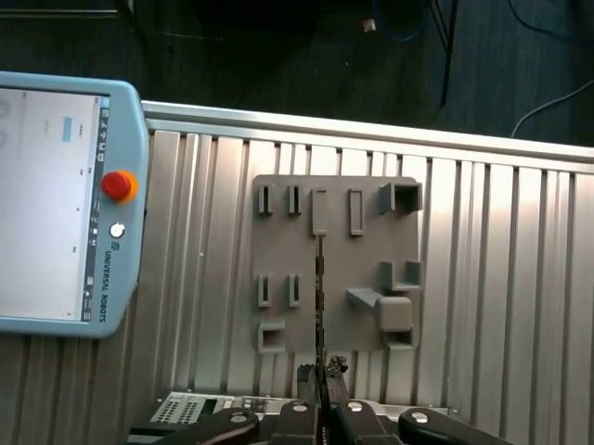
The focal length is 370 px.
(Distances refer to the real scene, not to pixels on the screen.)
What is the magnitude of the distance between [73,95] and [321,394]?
0.44 meters

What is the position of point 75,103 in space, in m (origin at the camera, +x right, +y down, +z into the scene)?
(-0.252, -0.143, 0.418)

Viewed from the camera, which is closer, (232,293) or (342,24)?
(232,293)

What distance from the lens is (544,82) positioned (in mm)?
1367

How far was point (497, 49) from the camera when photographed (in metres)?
1.36

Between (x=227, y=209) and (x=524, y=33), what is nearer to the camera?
(x=227, y=209)

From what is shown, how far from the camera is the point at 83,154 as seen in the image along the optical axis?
0.42m

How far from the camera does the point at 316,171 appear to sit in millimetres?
465

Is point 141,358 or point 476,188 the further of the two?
point 476,188

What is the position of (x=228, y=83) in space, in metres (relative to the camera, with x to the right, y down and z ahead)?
(-0.234, -0.503, 1.283)

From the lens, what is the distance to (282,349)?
0.41 m

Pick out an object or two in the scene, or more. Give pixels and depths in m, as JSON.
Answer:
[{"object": "grey slotted plastic holder plate", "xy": [349, 260], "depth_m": 0.456}, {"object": "ribbed aluminium table", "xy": [484, 278], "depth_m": 0.472}]

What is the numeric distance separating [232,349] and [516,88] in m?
1.44

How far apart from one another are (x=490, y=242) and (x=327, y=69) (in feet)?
3.35

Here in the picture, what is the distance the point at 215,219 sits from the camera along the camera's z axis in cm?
45.5

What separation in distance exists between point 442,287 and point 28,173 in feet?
1.68

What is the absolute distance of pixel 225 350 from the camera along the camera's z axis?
44.8cm

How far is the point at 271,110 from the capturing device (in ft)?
4.21
